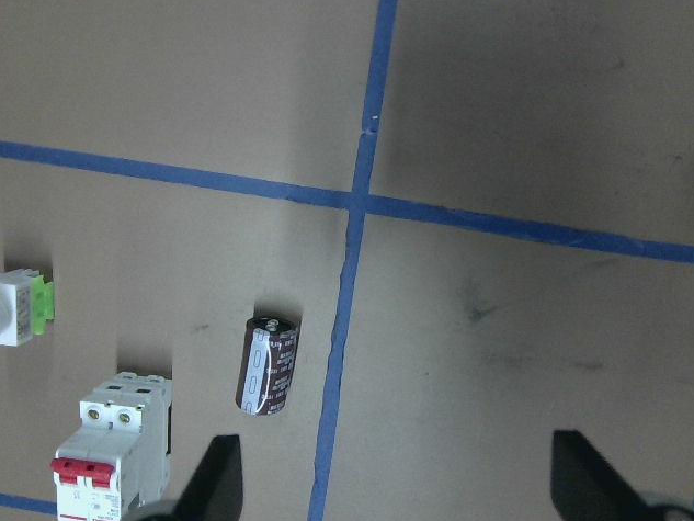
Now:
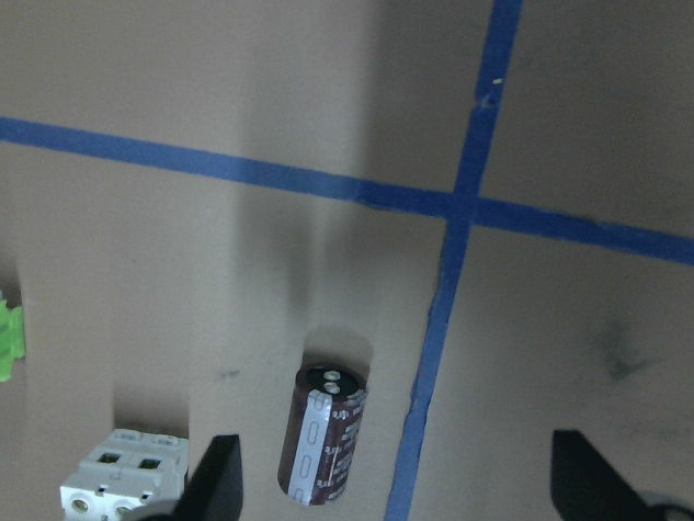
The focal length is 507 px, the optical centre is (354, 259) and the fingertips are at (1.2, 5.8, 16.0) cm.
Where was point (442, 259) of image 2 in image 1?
[347, 238]
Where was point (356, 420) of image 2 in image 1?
[289, 351]
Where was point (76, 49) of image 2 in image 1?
[97, 100]
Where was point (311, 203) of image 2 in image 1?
[257, 201]
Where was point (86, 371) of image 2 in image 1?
[97, 328]
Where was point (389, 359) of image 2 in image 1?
[315, 311]
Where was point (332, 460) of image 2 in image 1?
[271, 378]
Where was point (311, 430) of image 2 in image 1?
[256, 357]
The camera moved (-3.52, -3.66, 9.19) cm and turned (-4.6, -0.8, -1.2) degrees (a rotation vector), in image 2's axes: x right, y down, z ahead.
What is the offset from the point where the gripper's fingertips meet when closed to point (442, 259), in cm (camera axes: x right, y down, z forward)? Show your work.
In image 1: (347, 238)
Lens distortion: small
With the camera's turn undone = (347, 238) rotated by (4.6, 0.8, 1.2) degrees = (355, 197)
Parallax in x = 355 - 442 = -87 px
Pixels from centre = 355 - 354 = 1 px
Depth = (focal length * move right - pixels from centre * move ahead) / parallax = (507 * (-3.52) - 1 * 9.19) / (-87) = (-1784.64 - 9.19) / (-87) = -1793.83 / (-87) = 20.6 cm
Right of the camera = (x - centre x) * depth / focal length = (442 - 354) * 20.6 / 507 = 3.6 cm
Down from the camera = (y - centre y) * depth / focal length = (259 - 259) * 20.6 / 507 = 0.0 cm
From the fingertips = (right, down, depth) - fingertips = (3.6, 0.0, 20.6) - (1.2, 5.8, 16.0) = (2.4, -5.8, 4.6) cm
Is that point where the fingertips would close? no
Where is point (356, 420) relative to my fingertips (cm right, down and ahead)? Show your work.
In image 1: (289, 351)
Lens distortion: small
With the camera's turn undone = (289, 351) rotated by (4.6, 0.8, 1.2) degrees = (295, 308)
Parallax in y = 308 - 420 = -112 px
Pixels from centre = 308 - 259 = 49 px
Depth = (focal length * move down - pixels from centre * move ahead) / parallax = (507 * (-3.66) - 49 * 9.19) / (-112) = (-1855.62 - 450.31) / (-112) = -2305.93 / (-112) = 20.6 cm
Right of the camera = (x - centre x) * depth / focal length = (356 - 354) * 20.6 / 507 = 0.1 cm
Down from the camera = (y - centre y) * depth / focal length = (420 - 259) * 20.6 / 507 = 6.5 cm
From the fingertips = (right, down, depth) - fingertips = (0.1, 6.5, 20.6) - (1.2, 5.8, 16.0) = (-1.1, 0.7, 4.6) cm
Is that point where the fingertips would close? no
